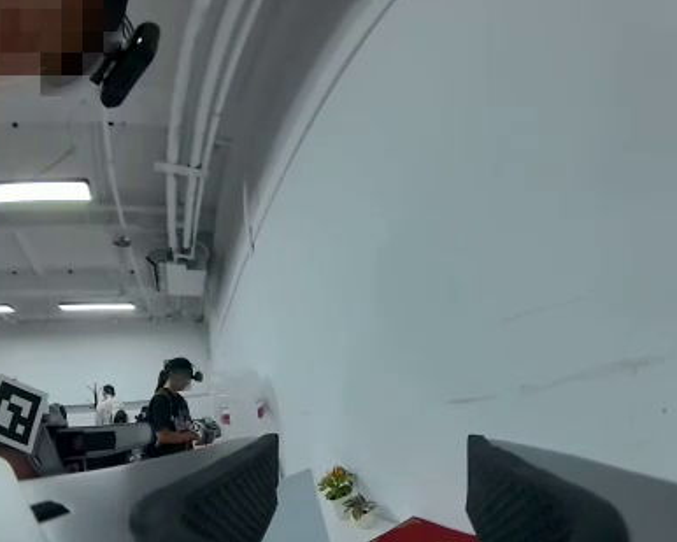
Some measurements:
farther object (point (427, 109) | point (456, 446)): point (427, 109)
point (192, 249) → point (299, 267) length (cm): 218.5
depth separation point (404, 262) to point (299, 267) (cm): 50.6
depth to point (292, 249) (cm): 113.8
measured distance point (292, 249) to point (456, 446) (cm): 94.9
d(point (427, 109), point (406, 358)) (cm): 54.4
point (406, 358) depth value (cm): 52.2
